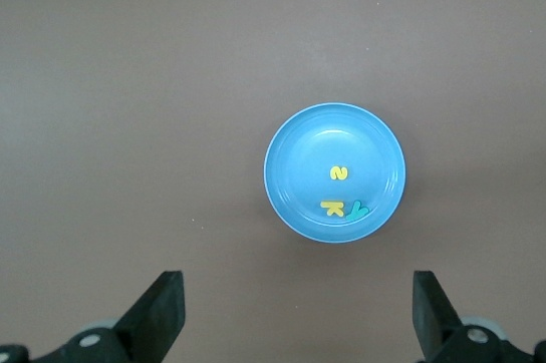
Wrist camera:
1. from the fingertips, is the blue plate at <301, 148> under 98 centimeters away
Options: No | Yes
Yes
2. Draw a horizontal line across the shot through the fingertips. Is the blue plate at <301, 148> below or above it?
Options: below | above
above
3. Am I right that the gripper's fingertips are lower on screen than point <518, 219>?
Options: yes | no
yes
